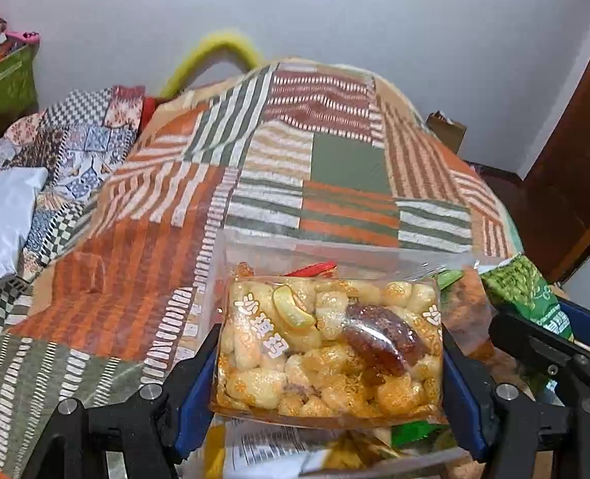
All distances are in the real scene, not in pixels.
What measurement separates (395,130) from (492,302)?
1.427 feet

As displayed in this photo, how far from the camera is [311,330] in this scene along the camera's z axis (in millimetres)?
91

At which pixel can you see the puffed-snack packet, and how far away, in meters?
(330, 347), 0.088 meters

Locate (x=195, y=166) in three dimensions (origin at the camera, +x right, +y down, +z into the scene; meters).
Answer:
(-0.123, -0.088, 0.366)

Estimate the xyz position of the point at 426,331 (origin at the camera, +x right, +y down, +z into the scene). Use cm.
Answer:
(4.1, 2.9, 9.0)

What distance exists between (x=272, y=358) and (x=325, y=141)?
389 mm

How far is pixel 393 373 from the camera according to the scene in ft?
0.274

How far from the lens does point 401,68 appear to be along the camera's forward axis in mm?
1346

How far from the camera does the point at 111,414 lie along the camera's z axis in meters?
0.066

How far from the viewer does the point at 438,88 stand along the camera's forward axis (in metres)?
1.436

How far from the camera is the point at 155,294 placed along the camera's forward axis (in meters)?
0.249

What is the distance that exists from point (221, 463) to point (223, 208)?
25.6cm

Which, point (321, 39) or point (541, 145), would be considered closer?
point (321, 39)

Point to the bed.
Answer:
(330, 162)

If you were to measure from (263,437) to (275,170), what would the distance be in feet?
1.049

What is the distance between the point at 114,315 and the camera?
0.222 meters

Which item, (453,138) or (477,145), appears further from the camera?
(477,145)

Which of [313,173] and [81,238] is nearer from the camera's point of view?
[81,238]

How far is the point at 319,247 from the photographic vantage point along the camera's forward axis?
0.739 ft

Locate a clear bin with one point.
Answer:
[279, 244]
